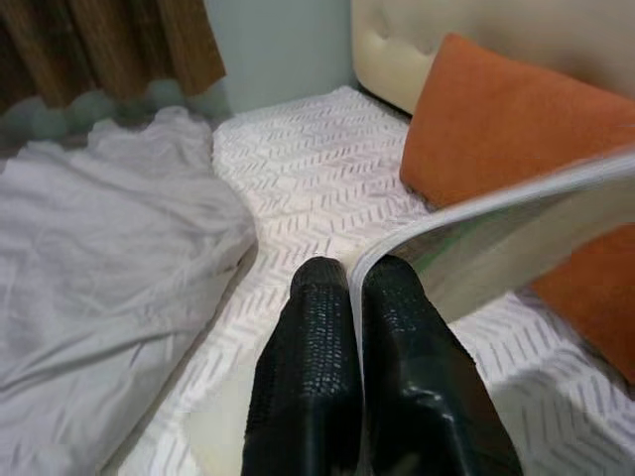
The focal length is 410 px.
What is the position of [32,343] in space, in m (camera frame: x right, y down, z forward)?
(-0.327, 0.119, 0.455)

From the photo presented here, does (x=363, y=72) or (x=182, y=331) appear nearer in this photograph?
(x=182, y=331)

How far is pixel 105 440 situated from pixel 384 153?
0.625m

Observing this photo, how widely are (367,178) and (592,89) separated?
357mm

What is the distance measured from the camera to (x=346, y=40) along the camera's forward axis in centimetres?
98.8

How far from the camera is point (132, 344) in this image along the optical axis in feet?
1.349

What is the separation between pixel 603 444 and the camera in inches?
13.87

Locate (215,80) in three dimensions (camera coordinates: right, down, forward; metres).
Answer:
(-0.227, -0.343, 0.872)

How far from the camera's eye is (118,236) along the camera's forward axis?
59.7 cm

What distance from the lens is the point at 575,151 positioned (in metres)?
0.393

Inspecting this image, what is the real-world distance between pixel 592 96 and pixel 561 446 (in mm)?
336

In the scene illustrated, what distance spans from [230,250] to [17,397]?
0.866ft

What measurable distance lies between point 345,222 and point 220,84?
1.815 ft

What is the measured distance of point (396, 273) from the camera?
0.079m

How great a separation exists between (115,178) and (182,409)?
48.6 centimetres

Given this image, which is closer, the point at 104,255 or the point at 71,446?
the point at 71,446

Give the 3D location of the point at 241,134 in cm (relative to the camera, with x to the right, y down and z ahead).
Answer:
(-17.3, -22.8, 88.3)

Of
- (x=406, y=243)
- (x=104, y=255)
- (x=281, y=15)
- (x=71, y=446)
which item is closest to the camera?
(x=406, y=243)

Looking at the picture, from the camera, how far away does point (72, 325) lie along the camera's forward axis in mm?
472

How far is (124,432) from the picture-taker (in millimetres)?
362

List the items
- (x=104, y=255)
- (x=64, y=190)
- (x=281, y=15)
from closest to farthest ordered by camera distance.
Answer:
(x=104, y=255) → (x=64, y=190) → (x=281, y=15)

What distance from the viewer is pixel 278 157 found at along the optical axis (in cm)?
79.5

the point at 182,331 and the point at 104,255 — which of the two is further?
the point at 104,255
